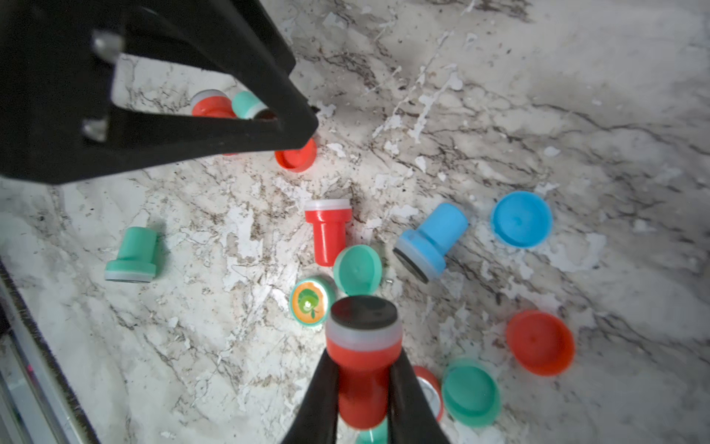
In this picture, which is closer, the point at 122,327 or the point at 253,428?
the point at 253,428

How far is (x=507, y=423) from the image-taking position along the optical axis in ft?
0.40

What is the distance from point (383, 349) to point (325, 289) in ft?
0.24

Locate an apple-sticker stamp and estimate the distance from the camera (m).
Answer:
(310, 302), 0.144 m

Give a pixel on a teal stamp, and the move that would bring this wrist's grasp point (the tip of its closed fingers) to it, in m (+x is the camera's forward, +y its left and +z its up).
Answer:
(132, 254), offset (0.072, 0.152, 0.030)

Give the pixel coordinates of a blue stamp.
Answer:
[429, 242]

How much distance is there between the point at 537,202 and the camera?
122 millimetres

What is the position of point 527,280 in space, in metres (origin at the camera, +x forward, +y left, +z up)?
(0.126, -0.086, -0.028)

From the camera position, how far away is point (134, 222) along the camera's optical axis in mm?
194

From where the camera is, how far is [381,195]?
149mm

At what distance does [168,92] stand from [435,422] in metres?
0.26

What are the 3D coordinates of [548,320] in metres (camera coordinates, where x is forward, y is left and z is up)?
(0.116, -0.090, -0.044)

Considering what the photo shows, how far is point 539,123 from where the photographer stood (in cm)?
13.2

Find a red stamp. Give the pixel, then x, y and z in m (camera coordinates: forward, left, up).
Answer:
(363, 346), at (0.073, -0.002, -0.035)

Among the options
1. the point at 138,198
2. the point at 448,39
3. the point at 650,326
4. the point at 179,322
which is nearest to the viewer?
the point at 650,326

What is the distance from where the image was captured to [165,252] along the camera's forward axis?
18.3cm

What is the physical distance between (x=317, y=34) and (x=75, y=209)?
9.60 inches

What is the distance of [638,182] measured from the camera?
0.390ft

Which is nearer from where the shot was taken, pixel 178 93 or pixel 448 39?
pixel 448 39

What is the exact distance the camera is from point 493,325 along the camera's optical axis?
0.13 meters

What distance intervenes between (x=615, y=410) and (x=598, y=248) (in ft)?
0.22
